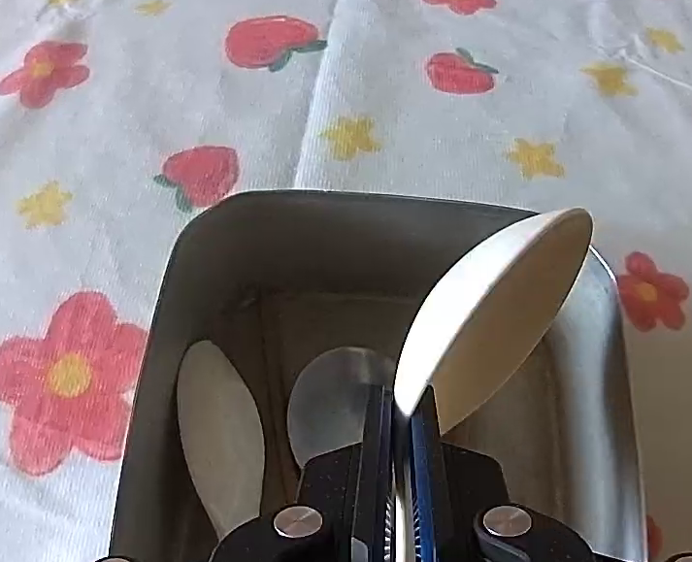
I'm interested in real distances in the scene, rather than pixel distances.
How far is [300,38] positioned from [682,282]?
0.22m

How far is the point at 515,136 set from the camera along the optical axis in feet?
0.84

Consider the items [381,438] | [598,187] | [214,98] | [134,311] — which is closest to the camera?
[381,438]

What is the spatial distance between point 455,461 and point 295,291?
0.12 meters

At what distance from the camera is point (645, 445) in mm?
180

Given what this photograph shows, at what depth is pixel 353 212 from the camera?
0.17 metres

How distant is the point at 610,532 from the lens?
13.4cm

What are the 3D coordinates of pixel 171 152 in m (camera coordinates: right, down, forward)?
(-0.077, -0.055, 0.248)

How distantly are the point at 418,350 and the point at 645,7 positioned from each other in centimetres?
34.4

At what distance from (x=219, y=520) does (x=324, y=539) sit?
0.08 m

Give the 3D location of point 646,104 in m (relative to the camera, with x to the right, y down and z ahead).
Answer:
(0.156, -0.092, 0.273)

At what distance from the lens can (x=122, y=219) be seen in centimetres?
22.9

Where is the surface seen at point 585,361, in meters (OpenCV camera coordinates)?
(0.071, 0.025, 0.167)

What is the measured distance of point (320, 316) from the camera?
0.20m

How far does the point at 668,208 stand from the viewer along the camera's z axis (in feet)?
0.78

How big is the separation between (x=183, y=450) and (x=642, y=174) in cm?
22.3

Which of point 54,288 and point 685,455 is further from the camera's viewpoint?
point 54,288

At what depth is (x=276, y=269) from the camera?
190 mm

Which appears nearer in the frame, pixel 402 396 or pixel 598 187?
pixel 402 396

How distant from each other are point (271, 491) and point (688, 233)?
0.20 metres

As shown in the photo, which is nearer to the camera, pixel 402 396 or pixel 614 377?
pixel 402 396

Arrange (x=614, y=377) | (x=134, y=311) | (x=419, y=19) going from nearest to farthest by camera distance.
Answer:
(x=614, y=377)
(x=134, y=311)
(x=419, y=19)

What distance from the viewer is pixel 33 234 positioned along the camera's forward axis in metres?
0.22
